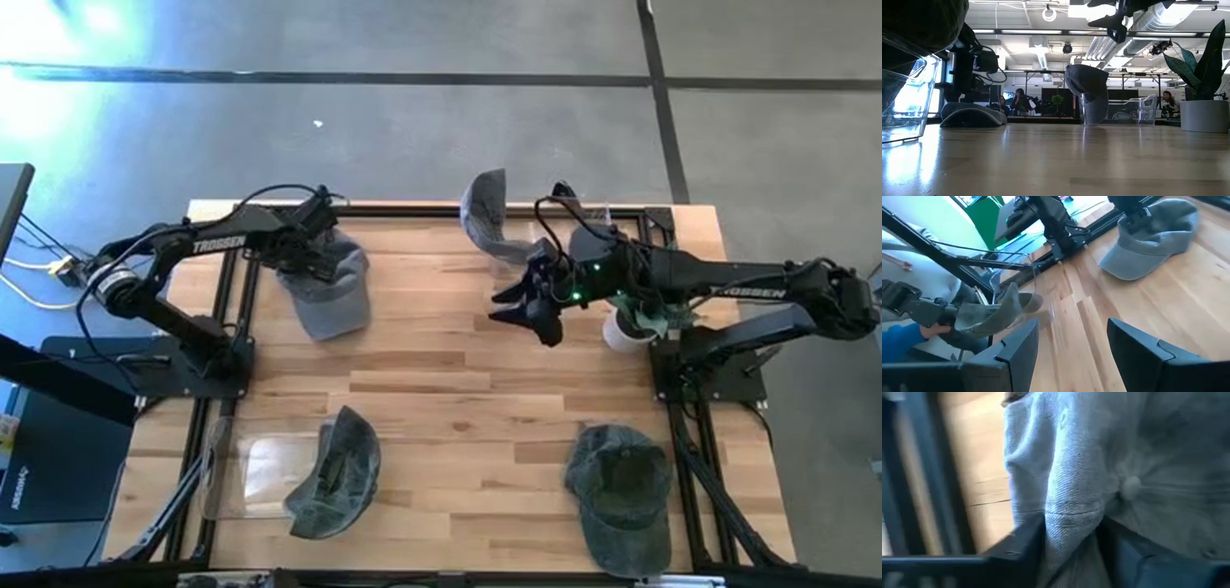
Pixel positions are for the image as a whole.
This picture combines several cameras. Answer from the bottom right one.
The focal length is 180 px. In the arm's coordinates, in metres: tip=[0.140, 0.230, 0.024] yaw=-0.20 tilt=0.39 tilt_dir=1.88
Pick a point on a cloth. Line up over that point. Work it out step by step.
Cloth: at (1070, 539)
Spot straight below the gripper: (1073, 522)
Error right in the image: about 0.002 m
Error up in the image: about -0.003 m
Image right, in the arm's axes = (cos(yaw), sin(yaw)) = (cos(-0.20), sin(-0.20)) = (0.980, -0.199)
Image up, in the arm's axes = (-sin(yaw), cos(yaw)) = (0.199, 0.980)
Move = error right * image right + error up * image up = 0.002 * (0.980, -0.199) + (-0.003) * (0.199, 0.980) = (0.001, -0.003) m
Goal = tip + move = (0.140, 0.230) + (0.001, -0.003) = (0.141, 0.227) m
Length of the move = sqrt(0.001^2 + (-0.003)^2) = 0.003 m
Lined up to begin with (within 0.02 m)? 0.003 < 0.02, so yes
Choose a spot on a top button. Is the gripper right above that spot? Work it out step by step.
Top button: at (1129, 486)
Spot straight below the gripper: (1073, 522)
Error right in the image: about 0.035 m
Error up in the image: about 0.021 m
Image right, in the arm's axes = (cos(yaw), sin(yaw)) = (cos(-0.20), sin(-0.20)) = (0.980, -0.199)
Image up, in the arm's axes = (-sin(yaw), cos(yaw)) = (0.199, 0.980)
Move = error right * image right + error up * image up = 0.035 * (0.980, -0.199) + 0.021 * (0.199, 0.980) = (0.038, 0.014) m
Goal = tip + move = (0.140, 0.230) + (0.038, 0.014) = (0.178, 0.244) m
Length of the move = sqrt(0.038^2 + 0.014^2) = 0.040 m
Lined up (within 0.02 m)? 0.040 >= 0.02, so no
